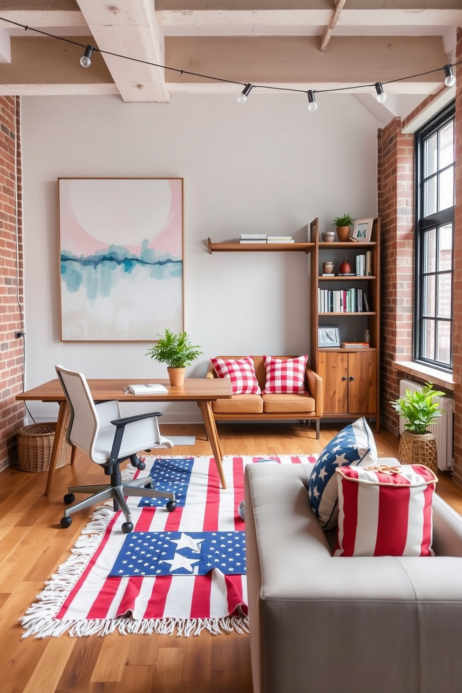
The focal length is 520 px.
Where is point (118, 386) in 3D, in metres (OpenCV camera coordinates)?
(-0.84, 0.30, 3.86)

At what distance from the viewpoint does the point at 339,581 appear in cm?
127

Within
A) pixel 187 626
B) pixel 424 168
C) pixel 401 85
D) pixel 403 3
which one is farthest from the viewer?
pixel 424 168

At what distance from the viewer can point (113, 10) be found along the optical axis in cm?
304

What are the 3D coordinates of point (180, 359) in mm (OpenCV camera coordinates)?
(-368, 96, 3746)

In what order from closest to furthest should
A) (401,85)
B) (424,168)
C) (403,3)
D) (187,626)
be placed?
(187,626) < (403,3) < (401,85) < (424,168)

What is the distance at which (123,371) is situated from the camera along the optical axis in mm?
5352

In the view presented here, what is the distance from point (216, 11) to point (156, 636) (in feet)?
11.3

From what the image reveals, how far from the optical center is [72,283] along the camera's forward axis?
5223 mm

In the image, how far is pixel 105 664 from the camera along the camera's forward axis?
1.86 m

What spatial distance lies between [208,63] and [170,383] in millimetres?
2425

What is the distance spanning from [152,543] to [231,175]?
149 inches

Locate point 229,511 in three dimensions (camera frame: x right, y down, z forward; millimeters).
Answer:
(-10, 1015, 3195)

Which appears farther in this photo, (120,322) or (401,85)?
(120,322)

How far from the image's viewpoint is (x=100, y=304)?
526cm

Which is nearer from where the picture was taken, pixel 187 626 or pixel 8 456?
pixel 187 626

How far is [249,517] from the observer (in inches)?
73.7

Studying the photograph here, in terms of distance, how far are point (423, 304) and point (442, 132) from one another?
4.79 feet

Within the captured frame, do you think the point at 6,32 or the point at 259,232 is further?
the point at 259,232

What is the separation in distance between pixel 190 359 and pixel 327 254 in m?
2.32

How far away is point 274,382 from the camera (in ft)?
16.5

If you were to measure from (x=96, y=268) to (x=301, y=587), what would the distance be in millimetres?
4471

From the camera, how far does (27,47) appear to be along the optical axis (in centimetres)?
402
